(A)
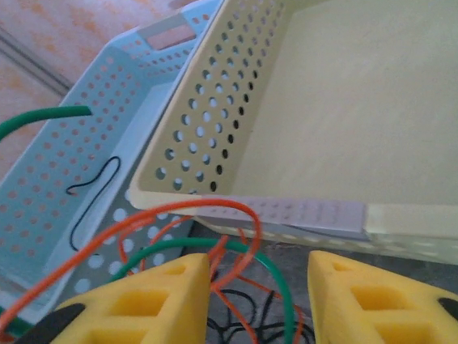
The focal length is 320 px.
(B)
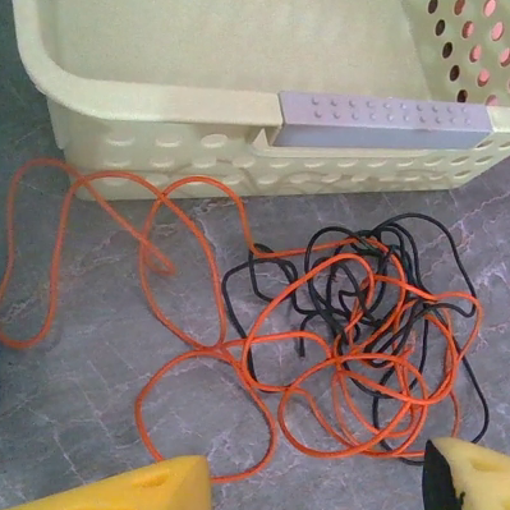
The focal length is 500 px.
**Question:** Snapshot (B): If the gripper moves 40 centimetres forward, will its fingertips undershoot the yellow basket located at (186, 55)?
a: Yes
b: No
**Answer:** b

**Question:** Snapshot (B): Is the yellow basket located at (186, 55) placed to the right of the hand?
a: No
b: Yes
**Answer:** a

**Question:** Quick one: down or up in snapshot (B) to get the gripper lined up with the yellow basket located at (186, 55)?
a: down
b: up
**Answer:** b

